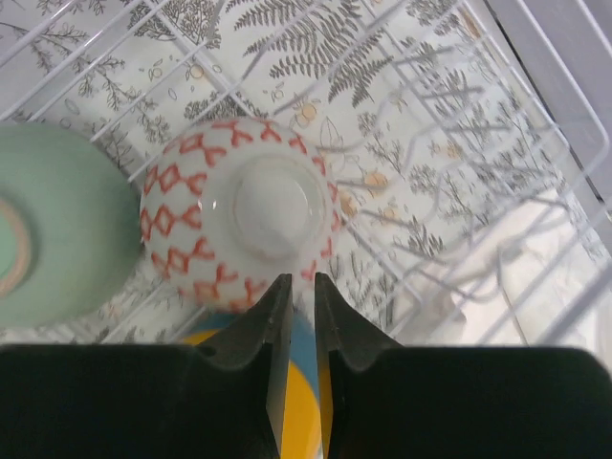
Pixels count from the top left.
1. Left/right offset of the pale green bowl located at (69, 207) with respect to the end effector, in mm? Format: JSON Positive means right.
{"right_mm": -115}
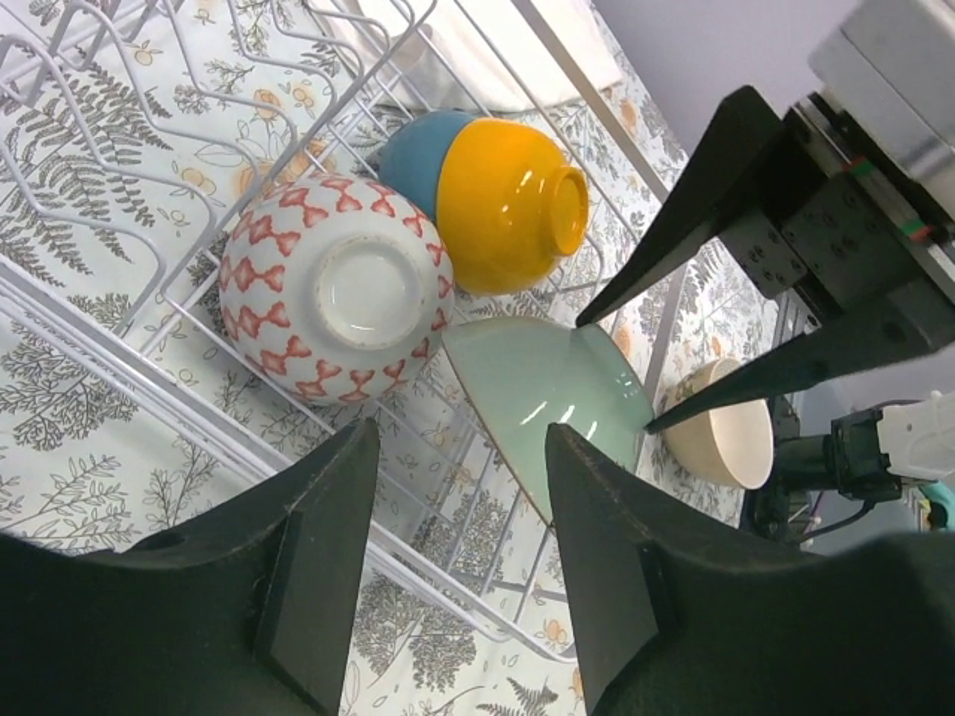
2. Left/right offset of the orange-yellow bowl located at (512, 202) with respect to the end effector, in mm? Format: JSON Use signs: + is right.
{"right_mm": 26}
